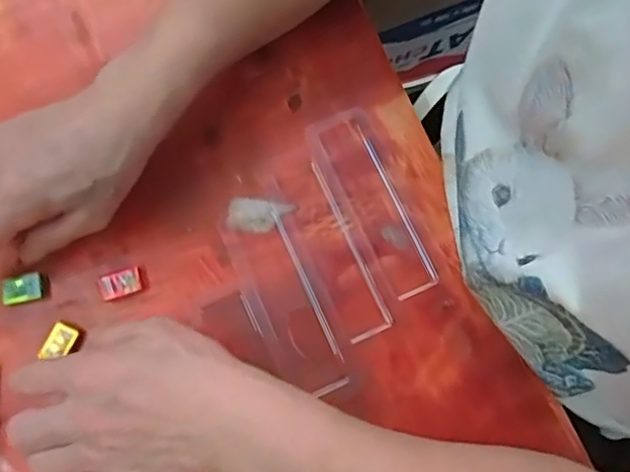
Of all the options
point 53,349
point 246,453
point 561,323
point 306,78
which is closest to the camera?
point 246,453

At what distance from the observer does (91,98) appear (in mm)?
342

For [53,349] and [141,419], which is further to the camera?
[53,349]

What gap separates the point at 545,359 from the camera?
0.342 metres

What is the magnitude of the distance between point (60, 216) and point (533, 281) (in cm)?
26.2

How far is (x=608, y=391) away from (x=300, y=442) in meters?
0.185

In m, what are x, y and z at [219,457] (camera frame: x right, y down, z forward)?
(-0.046, 0.106, 0.277)

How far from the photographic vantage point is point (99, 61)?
42.1 centimetres

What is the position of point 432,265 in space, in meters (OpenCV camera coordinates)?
(0.077, 0.020, 0.381)

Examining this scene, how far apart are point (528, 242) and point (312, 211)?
14.6cm

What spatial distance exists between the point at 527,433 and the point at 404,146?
0.657ft

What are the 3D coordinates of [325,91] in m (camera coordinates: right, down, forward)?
(0.007, -0.102, 0.409)

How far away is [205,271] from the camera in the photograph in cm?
38.0

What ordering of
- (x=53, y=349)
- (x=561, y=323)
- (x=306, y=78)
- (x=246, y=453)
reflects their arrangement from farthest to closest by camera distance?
(x=306, y=78) > (x=53, y=349) > (x=561, y=323) > (x=246, y=453)

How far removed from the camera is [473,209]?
0.329 m

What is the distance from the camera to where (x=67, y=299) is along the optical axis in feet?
1.247

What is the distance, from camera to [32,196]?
0.317 meters

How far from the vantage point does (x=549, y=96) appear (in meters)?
0.262

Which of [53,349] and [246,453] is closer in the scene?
[246,453]

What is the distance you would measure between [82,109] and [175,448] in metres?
0.197

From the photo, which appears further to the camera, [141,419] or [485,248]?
[485,248]

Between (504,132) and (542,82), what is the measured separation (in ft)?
0.142
